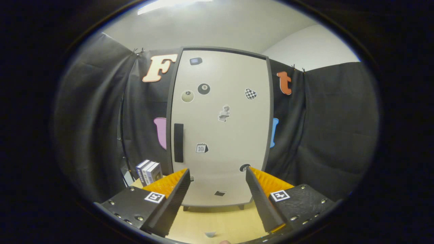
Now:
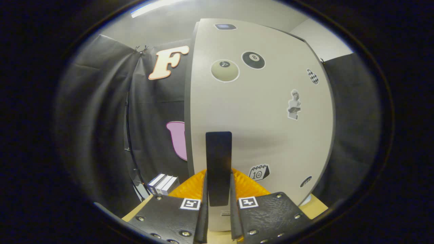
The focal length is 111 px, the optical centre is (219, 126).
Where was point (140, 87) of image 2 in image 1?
[134, 86]
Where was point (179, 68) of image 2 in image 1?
[168, 74]
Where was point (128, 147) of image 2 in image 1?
[120, 138]
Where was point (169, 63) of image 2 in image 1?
[160, 69]
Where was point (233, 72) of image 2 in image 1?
[191, 97]
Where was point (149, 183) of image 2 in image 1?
[136, 167]
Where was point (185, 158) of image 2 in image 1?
[165, 148]
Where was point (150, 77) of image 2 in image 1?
[144, 79]
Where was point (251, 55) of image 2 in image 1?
[203, 86]
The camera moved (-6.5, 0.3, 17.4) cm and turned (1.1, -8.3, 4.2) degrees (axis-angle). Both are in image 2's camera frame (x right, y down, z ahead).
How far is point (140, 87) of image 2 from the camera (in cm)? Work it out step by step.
Match in image 1: (134, 86)
Lens distortion: too large to triangulate
Estimated depth ≈ 56.3 cm
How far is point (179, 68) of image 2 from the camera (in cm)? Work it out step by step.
Match in image 1: (168, 74)
Lens distortion: too large to triangulate
Estimated depth ≈ 54.9 cm
